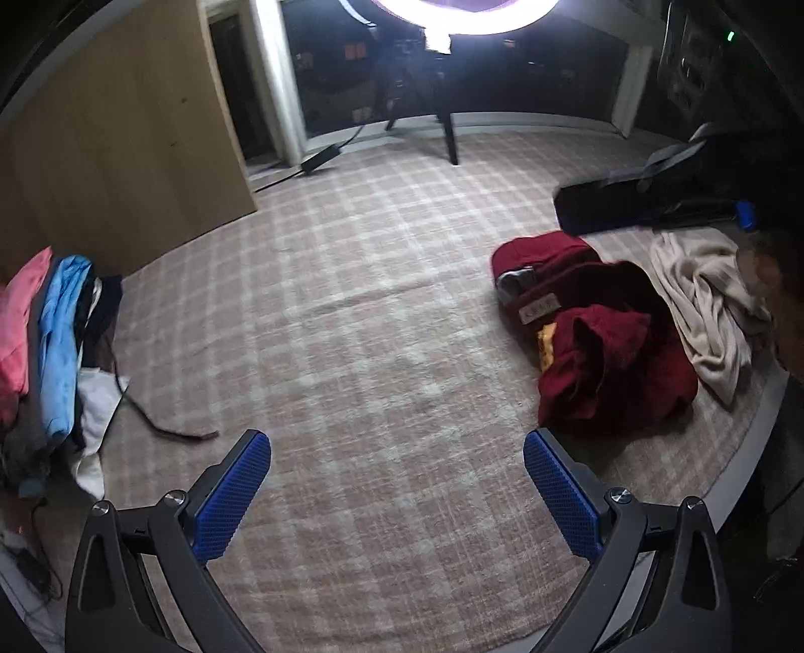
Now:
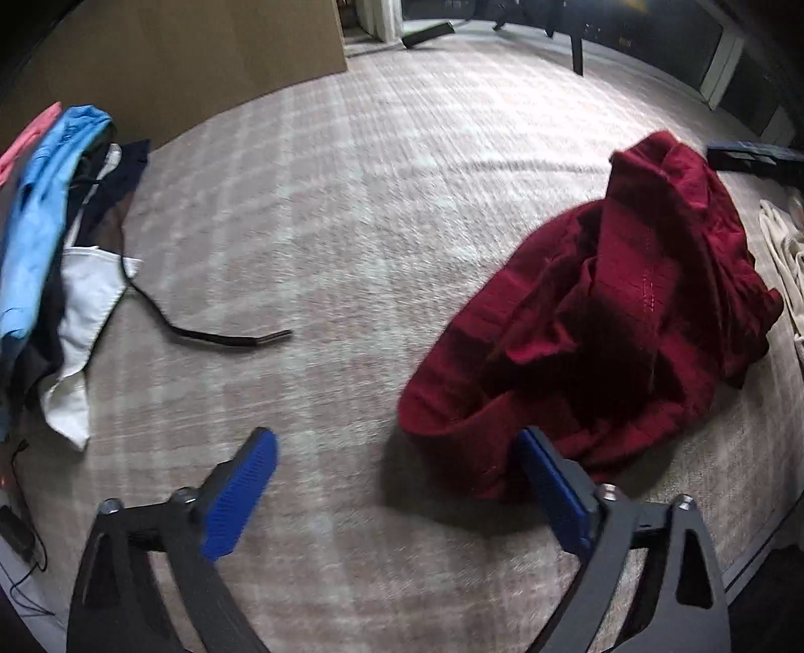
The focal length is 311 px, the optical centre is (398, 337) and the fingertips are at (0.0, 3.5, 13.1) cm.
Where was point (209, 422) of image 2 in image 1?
[180, 482]
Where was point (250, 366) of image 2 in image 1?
[199, 451]
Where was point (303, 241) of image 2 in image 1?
[221, 376]
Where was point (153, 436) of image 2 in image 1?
[149, 491]
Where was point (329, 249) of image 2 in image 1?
[236, 382]
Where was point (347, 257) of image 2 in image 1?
[245, 388]
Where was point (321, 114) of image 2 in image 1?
[234, 264]
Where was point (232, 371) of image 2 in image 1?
[190, 454]
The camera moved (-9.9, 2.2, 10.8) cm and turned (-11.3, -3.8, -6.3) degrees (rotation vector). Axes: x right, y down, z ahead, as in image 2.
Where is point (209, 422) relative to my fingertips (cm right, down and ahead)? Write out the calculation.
Match in image 1: (180, 482)
Lens distortion: too large to triangulate
Estimated depth ≈ 13.9 cm
Right of the camera ≈ -10.1 cm
Down from the camera ≈ 4.6 cm
From the fingertips = (right, down, depth) - fingertips = (-10.1, 4.6, 13.9) - (0.0, 3.5, 13.1) = (-10.1, 1.1, 0.8) cm
Would closing now pinch that exact spot? no
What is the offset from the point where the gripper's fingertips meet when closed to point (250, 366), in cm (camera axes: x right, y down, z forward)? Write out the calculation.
Match in image 1: (199, 451)
Lens distortion: too large to triangulate
Estimated depth ≈ 14.7 cm
Right of the camera ≈ -7.6 cm
Down from the camera ≈ 1.5 cm
From the fingertips = (right, down, depth) - fingertips = (-7.6, 1.5, 14.7) - (0.0, 3.5, 13.1) = (-7.6, -2.0, 1.6) cm
Would closing now pinch that exact spot? no
